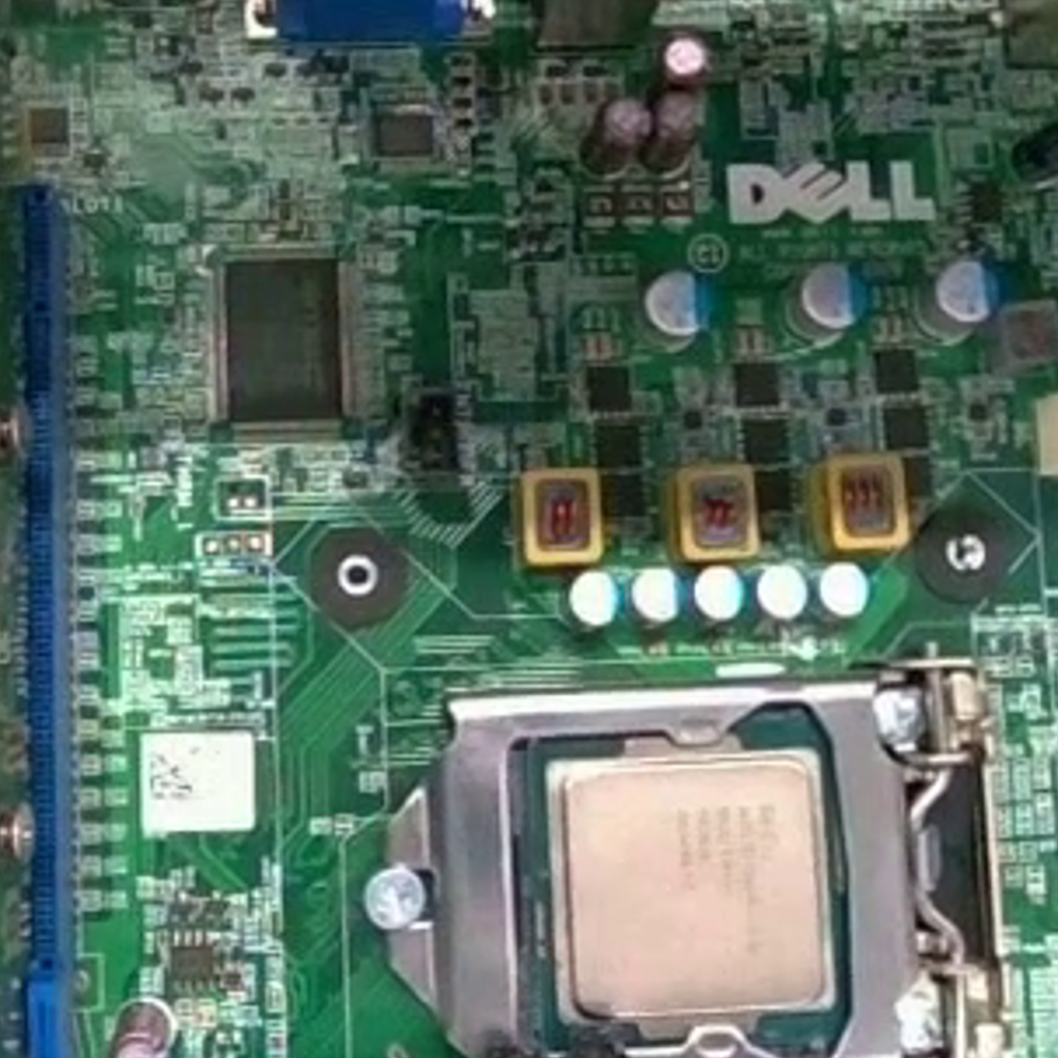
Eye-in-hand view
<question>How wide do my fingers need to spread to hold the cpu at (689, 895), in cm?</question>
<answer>3.2</answer>
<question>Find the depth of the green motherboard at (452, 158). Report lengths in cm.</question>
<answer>17.4</answer>
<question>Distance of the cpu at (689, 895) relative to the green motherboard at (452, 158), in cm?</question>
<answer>9.4</answer>
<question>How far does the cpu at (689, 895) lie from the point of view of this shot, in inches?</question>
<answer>6.3</answer>
